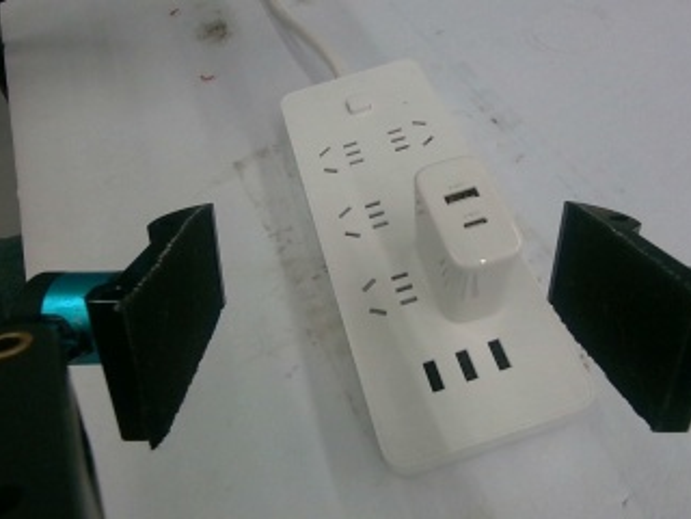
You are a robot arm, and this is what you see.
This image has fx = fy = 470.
**How far back from the lens is point [471, 433]? A rough figure will do. Say it as you would aloud.**
seventeen centimetres

**Let me know whether point [98, 158] is farther from the camera than 10 centimetres.**
yes

**Any strip in view?**
yes

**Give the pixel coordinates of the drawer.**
no drawer in view

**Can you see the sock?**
no

